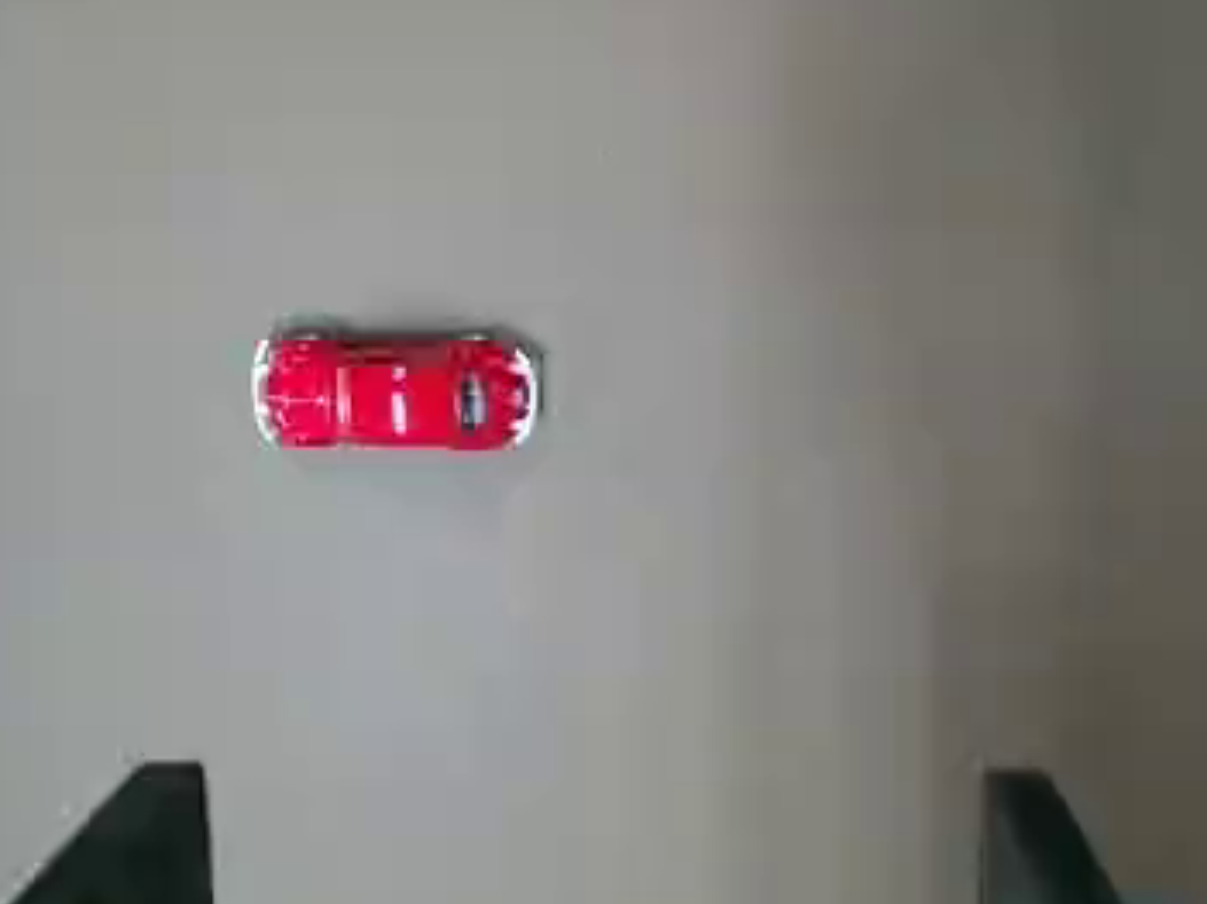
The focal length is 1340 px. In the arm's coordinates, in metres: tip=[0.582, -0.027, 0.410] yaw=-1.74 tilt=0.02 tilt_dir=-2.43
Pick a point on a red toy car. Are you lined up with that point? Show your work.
Red toy car: pixel (335, 390)
Where the gripper would land: (653, 343)
Error right in the image ≈ -0.129 m
Error up in the image ≈ -0.015 m
Image right, in the arm's axes = (cos(yaw), sin(yaw)) = (cos(-1.74), sin(-1.74)) = (-0.168, -0.986)
Image up, in the arm's axes = (-sin(yaw), cos(yaw)) = (0.986, -0.168)
Move = error right × image right + error up × image up = -0.129 × (-0.168, -0.986) + (-0.015) × (0.986, -0.168) = (0.007, 0.130) m
Goal = tip + move = (0.582, -0.027) + (0.007, 0.130) = (0.589, 0.103) m
Distance to move = √(0.007² + 0.130²) = 0.130 m
Lined up (within 0.02 m)? 0.130 ≥ 0.02, so no
